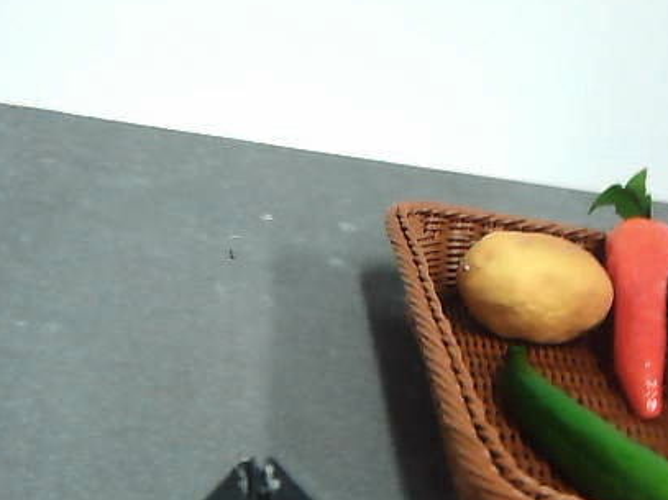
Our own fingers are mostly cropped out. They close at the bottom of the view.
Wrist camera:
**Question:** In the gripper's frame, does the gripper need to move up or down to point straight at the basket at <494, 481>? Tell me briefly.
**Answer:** Shift down.

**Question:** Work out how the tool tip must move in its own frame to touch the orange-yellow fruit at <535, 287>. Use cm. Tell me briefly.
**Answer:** Move 15.0cm to the right, 4.6cm down and 27.2cm forward.

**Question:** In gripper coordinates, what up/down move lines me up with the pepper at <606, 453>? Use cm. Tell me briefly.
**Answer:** Move 8.5cm down.

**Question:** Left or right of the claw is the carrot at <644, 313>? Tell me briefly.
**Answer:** Right, that's it.

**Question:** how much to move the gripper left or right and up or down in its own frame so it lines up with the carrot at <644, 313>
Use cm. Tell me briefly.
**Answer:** The gripper should go 21.3cm to the right and 6.3cm down.

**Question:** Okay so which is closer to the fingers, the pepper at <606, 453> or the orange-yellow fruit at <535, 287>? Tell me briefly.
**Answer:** The pepper is closer.

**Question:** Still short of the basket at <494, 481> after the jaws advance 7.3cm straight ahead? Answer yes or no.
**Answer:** yes

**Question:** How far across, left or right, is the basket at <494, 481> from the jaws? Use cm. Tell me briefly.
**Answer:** That's 7.9cm to the right.

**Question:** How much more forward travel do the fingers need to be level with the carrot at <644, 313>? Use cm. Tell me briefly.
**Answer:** About 27.6cm.

